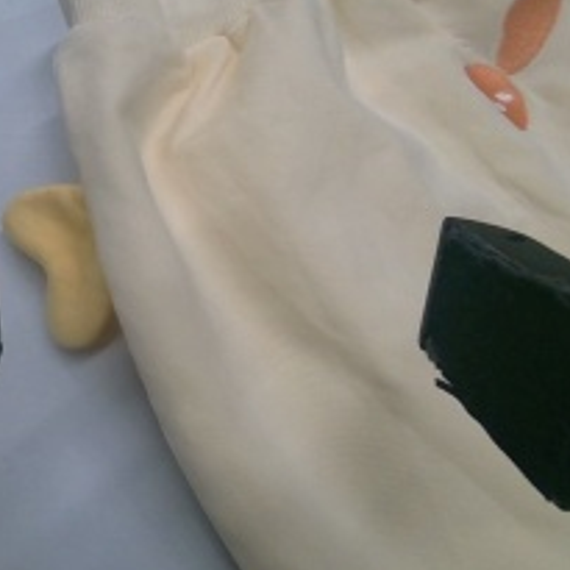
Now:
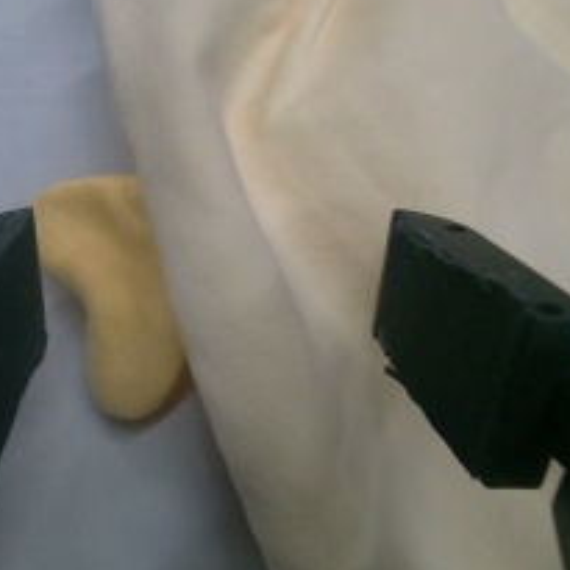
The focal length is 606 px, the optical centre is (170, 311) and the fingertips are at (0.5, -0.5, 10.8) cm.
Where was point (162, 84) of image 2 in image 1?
[95, 123]
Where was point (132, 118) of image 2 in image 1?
[77, 146]
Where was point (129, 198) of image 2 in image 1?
[76, 199]
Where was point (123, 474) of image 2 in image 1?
[73, 393]
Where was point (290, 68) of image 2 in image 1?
[190, 113]
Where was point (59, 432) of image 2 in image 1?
[27, 359]
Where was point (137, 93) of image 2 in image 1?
[80, 129]
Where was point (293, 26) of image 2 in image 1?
[195, 86]
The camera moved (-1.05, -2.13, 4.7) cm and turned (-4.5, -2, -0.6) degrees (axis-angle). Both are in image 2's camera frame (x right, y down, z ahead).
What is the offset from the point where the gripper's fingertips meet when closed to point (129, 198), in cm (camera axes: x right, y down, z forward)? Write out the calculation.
In image 1: (76, 199)
Lens distortion: small
Corrected for the turn = (76, 199) rotated by (4.5, 2, 0.6) degrees = (98, 149)
Disparity in y = 149 - 198 = -49 px
Pixels from centre = 149 - 311 = -162 px
Depth = (focal length · move down - pixels from centre · move ahead) / disparity = (606 · (-2.13) - (-162) · 4.7) / (-49) = (-1290.78 - (-761.4)) / (-49) = -529.38 / (-49) = 10.8 cm
Right of the camera = (x - centre x) · depth / focal length = (129 - 170) · 10.8 / 606 = -0.7 cm
Down from the camera = (y - centre y) · depth / focal length = (198 - 311) · 10.8 / 606 = -2.0 cm
Offset = (right, down, depth) - fingertips = (-0.7, -2.0, 10.8) - (0.5, -0.5, 10.8) = (-1.2, -1.5, 0.0) cm
Is that point where the fingertips would close? maybe
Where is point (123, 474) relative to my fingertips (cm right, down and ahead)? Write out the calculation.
In image 1: (73, 393)
Lens distortion: small
Corrected for the turn = (73, 393) rotated by (4.5, 2, 0.6) degrees = (95, 344)
Disparity in y = 344 - 474 = -130 px
Pixels from centre = 344 - 311 = 33 px
Depth = (focal length · move down - pixels from centre · move ahead) / disparity = (606 · (-2.13) - 33 · 4.7) / (-130) = (-1290.78 - 155.1) / (-130) = -1445.88 / (-130) = 11.1 cm
Right of the camera = (x - centre x) · depth / focal length = (123 - 170) · 11.1 / 606 = -0.9 cm
Down from the camera = (y - centre y) · depth / focal length = (474 - 311) · 11.1 / 606 = 3.0 cm
Offset = (right, down, depth) - fingertips = (-0.9, 3.0, 11.1) - (0.5, -0.5, 10.8) = (-1.4, 3.5, 0.3) cm
Is that point where the fingertips would close? no
